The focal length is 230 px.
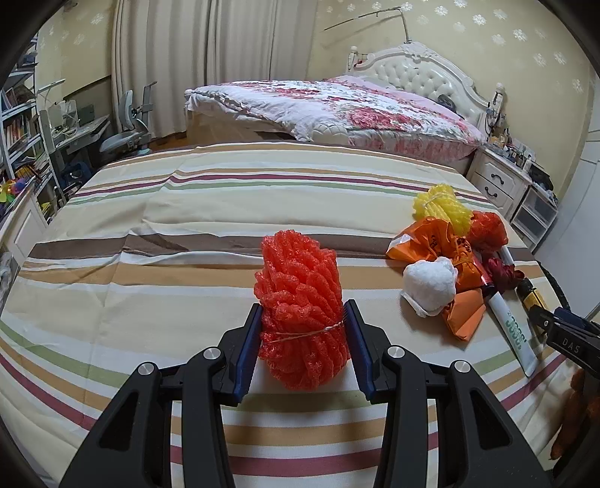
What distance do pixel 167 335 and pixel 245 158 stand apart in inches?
10.96

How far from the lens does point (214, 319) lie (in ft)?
0.473

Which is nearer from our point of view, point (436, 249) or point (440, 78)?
point (436, 249)

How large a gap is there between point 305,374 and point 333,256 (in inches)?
2.42

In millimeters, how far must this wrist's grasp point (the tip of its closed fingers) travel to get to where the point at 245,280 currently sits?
60

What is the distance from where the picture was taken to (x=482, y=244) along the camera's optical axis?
0.197m

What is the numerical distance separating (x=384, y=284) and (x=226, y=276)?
0.126 m

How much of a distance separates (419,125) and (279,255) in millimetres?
1016

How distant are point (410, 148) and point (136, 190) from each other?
901 millimetres

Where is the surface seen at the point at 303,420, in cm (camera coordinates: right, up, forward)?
(0.0, -9.5, 10.4)

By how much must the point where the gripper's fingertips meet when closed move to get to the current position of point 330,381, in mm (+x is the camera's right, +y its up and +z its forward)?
(17, -43, -8)

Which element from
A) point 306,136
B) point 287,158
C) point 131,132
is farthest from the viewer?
point 131,132

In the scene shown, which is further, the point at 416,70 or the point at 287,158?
the point at 416,70

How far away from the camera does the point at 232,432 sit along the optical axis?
0.094m

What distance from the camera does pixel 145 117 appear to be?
143.5 cm

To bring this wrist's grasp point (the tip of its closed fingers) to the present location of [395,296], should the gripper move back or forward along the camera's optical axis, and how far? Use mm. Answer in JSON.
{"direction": "forward", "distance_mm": 40}

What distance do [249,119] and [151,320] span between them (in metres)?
0.756

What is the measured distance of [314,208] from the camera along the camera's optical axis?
241mm

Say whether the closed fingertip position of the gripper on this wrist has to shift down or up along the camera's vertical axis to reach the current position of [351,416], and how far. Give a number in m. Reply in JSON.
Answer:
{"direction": "down", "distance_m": 0.061}

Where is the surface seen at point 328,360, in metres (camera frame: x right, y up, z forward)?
(0.012, -0.050, 0.099)

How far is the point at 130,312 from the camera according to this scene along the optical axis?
13.4 cm

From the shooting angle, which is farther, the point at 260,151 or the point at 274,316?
the point at 260,151

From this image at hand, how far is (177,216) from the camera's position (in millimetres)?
215

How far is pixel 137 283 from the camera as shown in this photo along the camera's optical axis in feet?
0.502

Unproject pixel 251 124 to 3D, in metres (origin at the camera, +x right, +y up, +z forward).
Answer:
(-0.180, 0.442, 0.698)

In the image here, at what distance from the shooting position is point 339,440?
0.315ft

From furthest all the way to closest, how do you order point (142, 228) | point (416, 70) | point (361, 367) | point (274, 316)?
point (416, 70), point (142, 228), point (274, 316), point (361, 367)
